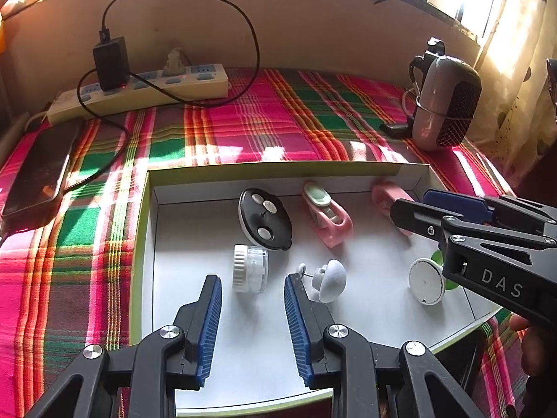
Could you estimate how far the pink holder is from the camera?
17.4 centimetres.
Tell me which of the black disc and the white lid is more distant from the lens.
The black disc.
Would you say the white lid is wider than 3 centimetres? True or false?
False.
How long is the white lid, as best you can tell?
2.6 centimetres.
The white knob at x=330, y=281 to the power strip at x=142, y=92, how far?
29.8 centimetres.
I'd like to know the distance between the white lid at x=249, y=269 and the dark phone at x=42, y=170.
23.1 centimetres.
